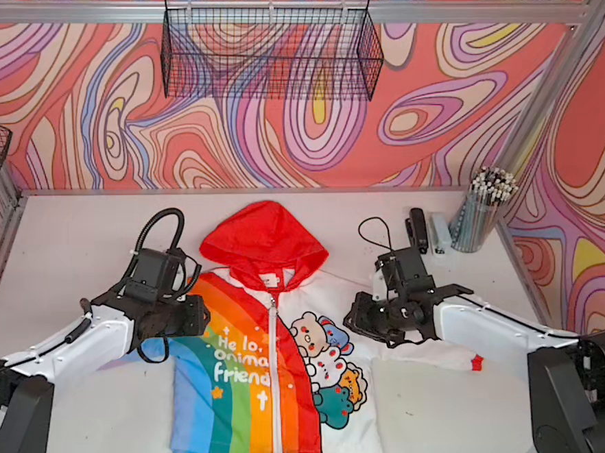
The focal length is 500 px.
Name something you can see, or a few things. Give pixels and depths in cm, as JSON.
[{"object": "metal cup of pencils", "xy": [472, 222], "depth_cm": 104.6}, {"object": "black stapler", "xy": [418, 232], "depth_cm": 110.1}]
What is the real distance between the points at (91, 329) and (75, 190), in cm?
74.6
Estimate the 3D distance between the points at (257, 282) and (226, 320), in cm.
10.1
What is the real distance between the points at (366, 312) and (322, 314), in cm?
15.9
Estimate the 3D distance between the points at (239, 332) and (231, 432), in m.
0.194
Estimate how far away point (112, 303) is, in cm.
66.1
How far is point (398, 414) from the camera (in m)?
0.888
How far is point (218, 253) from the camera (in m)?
1.061
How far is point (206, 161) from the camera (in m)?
1.209
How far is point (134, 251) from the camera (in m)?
0.730
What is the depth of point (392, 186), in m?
1.257
